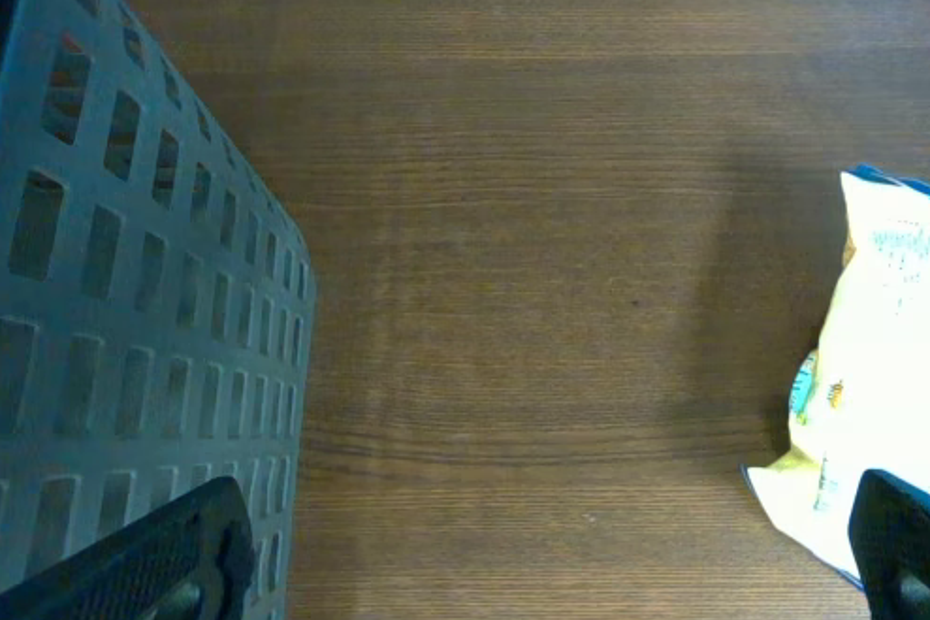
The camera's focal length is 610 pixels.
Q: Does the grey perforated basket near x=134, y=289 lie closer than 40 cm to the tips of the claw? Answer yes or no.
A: yes
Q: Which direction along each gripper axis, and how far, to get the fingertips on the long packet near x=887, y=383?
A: 17.0 cm to the right; 10.7 cm down; 18.8 cm forward
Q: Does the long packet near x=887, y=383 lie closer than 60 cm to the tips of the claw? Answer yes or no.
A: yes
